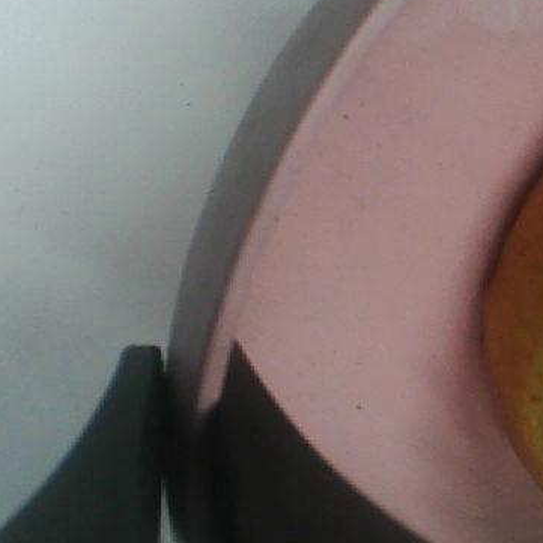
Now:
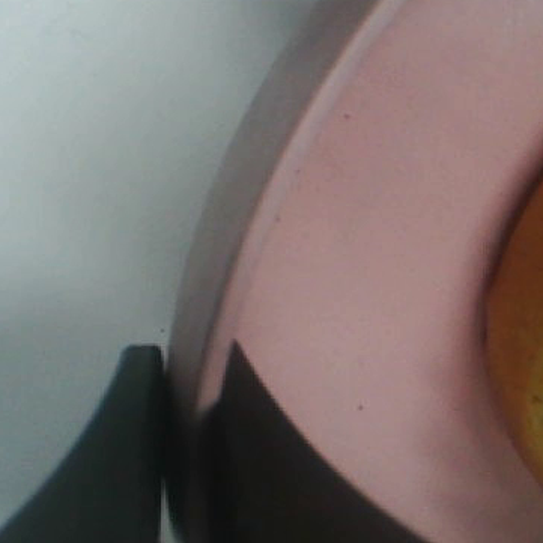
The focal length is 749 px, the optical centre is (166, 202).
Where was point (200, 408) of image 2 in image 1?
on the gripper
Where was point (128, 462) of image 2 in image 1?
on the gripper
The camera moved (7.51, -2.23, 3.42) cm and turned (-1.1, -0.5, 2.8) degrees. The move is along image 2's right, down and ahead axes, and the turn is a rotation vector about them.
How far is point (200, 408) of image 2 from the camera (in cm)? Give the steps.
Match in image 1: it moves with the camera, so can't triangulate
Estimated depth ≈ 9.8 cm
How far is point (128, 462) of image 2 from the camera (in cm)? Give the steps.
Match in image 1: it moves with the camera, so can't triangulate
Estimated depth ≈ 8.1 cm
